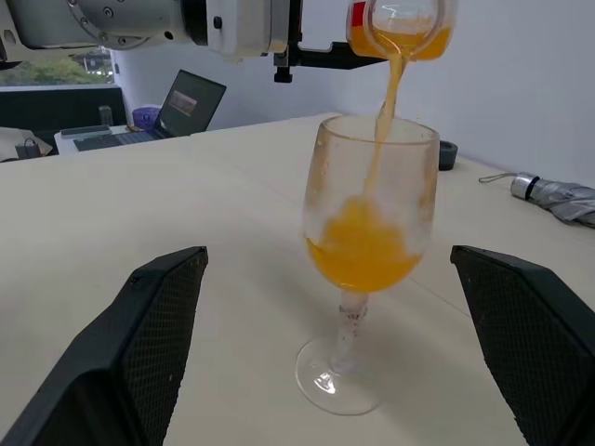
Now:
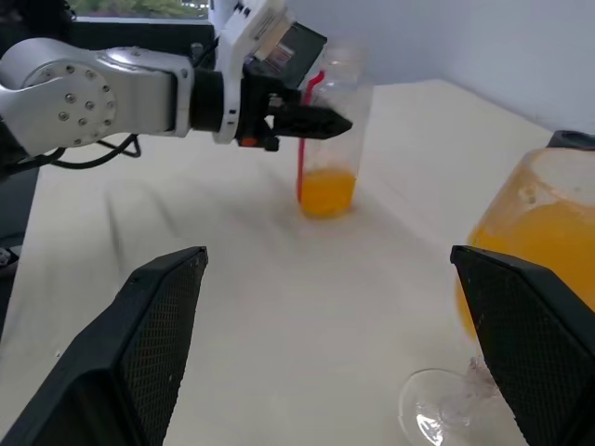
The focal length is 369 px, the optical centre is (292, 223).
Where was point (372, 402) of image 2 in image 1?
[270, 370]
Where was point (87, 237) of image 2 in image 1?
out of view
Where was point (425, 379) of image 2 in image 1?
[317, 343]
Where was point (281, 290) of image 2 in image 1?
hidden
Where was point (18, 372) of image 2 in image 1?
out of view
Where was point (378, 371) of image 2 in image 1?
[275, 344]
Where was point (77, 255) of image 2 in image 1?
out of view
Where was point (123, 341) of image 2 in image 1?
on the gripper
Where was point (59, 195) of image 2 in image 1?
out of view
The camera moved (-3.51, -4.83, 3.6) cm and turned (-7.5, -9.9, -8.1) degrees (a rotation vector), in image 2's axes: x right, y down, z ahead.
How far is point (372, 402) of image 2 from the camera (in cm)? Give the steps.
Same point in image 1: (270, 370)
Lens distortion: small
Corrected for the turn = (270, 370) rotated by (7.5, 9.9, 8.1) degrees = (317, 317)
Disparity in y = 317 - 402 = -85 px
Pixels from centre = 317 - 223 = 94 px
Depth = (focal length * move down - pixels from centre * move ahead) / disparity = (369 * (-4.83) - 94 * 3.6) / (-85) = (-1782.27 - 338.4) / (-85) = -2120.67 / (-85) = 24.9 cm
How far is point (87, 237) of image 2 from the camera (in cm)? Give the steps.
Same point in image 1: out of view, so can't triangulate
Depth ~ 35.5 cm
